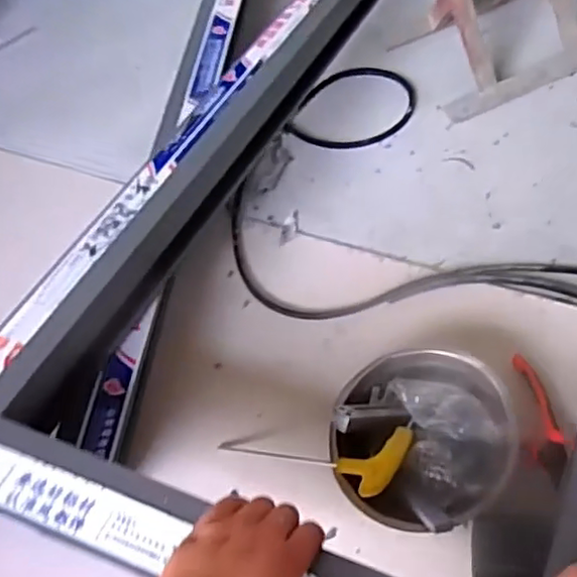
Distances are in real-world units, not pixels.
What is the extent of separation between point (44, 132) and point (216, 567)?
33.79 inches

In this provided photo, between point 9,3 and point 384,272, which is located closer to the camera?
point 384,272

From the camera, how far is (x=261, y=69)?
827 millimetres

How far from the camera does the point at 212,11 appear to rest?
105.7 cm

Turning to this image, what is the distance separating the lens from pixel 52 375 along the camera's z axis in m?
0.621

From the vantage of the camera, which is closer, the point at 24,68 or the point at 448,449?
the point at 448,449

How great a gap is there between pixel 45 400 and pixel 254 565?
299 millimetres

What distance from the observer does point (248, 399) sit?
716 mm

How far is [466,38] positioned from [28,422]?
77.2 cm

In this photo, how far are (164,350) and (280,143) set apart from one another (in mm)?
370

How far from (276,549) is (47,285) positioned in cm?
35.9

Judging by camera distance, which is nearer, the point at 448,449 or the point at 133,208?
the point at 448,449

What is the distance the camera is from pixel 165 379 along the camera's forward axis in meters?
0.733

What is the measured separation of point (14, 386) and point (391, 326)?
0.384 meters

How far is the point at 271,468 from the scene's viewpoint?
0.663m

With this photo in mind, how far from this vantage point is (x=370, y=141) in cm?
93.2

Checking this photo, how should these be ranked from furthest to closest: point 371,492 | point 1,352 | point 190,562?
point 1,352
point 371,492
point 190,562

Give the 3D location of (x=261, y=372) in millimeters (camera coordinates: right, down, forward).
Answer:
(-27, 98, 735)

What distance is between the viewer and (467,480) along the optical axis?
549 mm

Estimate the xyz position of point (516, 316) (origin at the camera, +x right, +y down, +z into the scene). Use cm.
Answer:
(26.7, 3.2, 70.4)

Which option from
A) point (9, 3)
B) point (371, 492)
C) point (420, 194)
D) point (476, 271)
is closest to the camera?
point (371, 492)

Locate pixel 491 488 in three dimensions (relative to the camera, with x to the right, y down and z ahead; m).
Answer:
(0.185, 0.183, 0.541)

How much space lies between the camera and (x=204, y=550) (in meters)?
0.416
